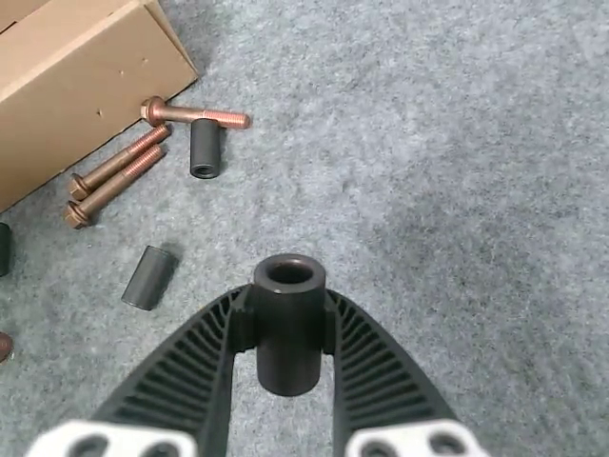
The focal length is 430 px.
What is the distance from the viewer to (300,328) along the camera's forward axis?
4.64 inches

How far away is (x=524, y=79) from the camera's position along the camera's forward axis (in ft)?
0.766

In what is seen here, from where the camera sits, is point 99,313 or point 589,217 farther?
point 99,313

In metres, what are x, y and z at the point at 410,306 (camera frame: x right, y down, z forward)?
(0.048, 0.038, 0.213)

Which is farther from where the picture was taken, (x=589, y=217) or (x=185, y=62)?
(x=185, y=62)

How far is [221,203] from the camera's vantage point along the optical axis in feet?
0.862

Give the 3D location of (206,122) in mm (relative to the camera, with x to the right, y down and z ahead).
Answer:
(-67, -67, 270)

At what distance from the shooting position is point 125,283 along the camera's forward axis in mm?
265

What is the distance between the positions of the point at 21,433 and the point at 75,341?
0.203ft

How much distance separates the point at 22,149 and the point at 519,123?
293mm

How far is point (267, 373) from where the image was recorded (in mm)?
128

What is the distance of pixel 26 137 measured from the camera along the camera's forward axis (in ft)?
0.863

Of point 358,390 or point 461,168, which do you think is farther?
point 461,168

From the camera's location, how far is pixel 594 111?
21.7 cm

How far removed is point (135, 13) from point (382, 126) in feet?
0.495

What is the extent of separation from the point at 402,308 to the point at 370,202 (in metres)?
0.060

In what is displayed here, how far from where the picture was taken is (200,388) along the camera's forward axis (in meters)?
0.089
